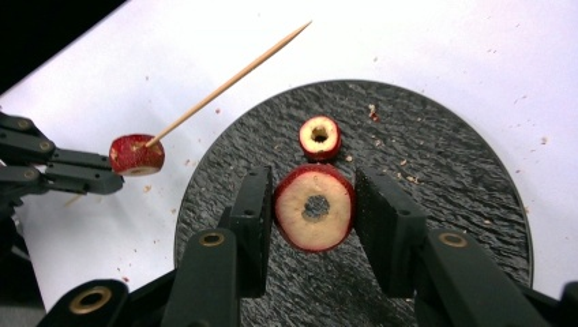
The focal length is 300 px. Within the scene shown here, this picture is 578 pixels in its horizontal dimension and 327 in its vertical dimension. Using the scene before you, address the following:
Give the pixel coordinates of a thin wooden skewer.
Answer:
(226, 85)

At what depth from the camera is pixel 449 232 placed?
2.64 inches

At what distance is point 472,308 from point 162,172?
254mm

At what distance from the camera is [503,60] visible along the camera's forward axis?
217mm

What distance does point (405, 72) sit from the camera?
0.23 metres

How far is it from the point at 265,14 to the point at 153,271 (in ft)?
0.88

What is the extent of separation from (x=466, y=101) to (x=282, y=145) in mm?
137

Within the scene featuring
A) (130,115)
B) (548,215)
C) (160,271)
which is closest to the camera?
(548,215)

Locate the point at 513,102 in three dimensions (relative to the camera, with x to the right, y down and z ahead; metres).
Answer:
(0.155, -0.042, 0.203)

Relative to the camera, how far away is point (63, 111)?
1.098 ft

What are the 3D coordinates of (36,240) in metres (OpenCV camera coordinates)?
(-0.227, 0.070, 0.265)

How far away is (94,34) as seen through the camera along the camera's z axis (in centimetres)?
38.6

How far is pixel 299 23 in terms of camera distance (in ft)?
0.95

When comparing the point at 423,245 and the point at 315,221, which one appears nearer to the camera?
the point at 423,245

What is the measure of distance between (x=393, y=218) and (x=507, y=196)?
13.0 centimetres

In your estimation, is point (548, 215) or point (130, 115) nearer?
point (548, 215)

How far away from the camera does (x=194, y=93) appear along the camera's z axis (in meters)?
0.29

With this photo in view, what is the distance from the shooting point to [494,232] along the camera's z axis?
0.16 metres
